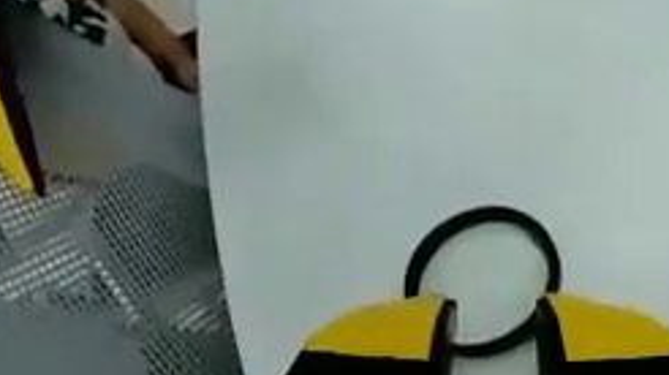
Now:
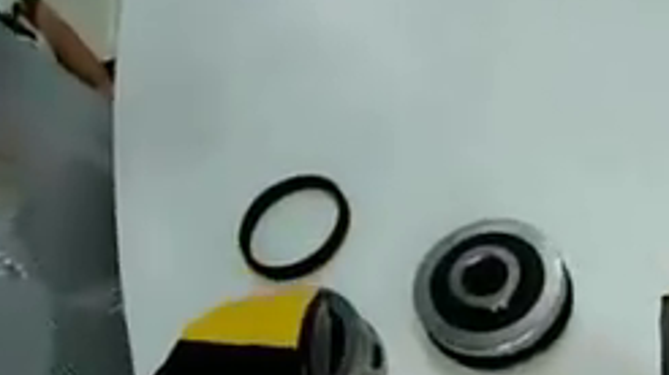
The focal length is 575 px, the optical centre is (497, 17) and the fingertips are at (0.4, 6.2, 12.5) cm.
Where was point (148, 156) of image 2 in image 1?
[248, 169]
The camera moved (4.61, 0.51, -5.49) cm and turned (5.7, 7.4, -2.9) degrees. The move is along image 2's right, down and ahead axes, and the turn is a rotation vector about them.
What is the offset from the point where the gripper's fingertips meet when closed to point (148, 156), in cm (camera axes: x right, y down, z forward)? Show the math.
Match in image 1: (248, 169)
Lens distortion: too large to triangulate
Depth by eye ≈ 24.2 cm
Right of the camera ≈ -17.3 cm
Down from the camera ≈ 6.9 cm
From the fingertips = (right, down, depth) - fingertips = (-17.3, 6.9, 24.2) - (0.4, 6.2, 12.5) = (-17.7, 0.7, 11.7) cm
Is that point where the fingertips would close? no
